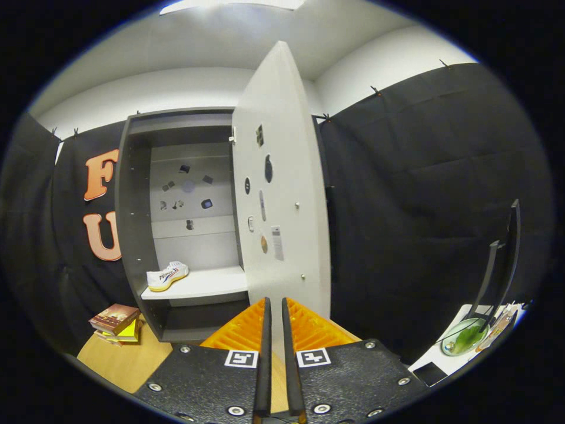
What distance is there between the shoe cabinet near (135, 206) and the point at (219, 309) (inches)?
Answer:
20.4 inches
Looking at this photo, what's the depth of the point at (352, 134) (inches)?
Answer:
41.8 inches
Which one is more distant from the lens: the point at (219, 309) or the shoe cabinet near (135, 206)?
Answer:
The point at (219, 309)
